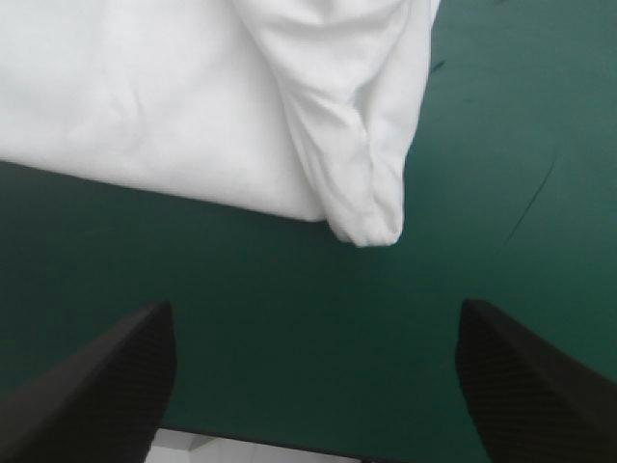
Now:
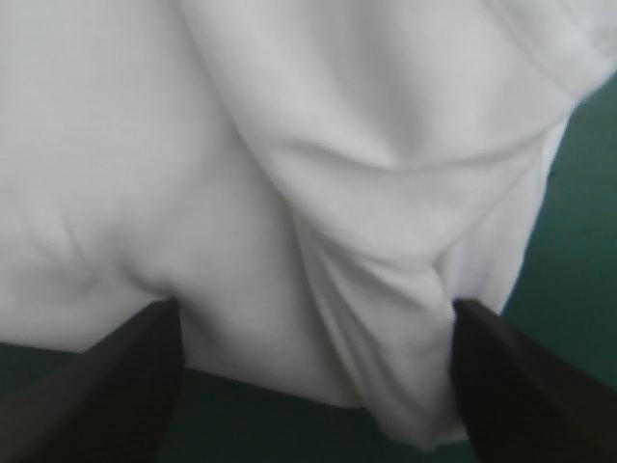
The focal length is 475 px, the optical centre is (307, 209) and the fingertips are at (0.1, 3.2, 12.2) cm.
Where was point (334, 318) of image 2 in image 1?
[301, 143]
